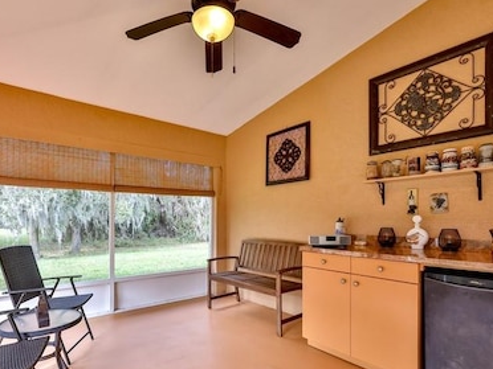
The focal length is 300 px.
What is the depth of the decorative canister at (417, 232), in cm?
248.2
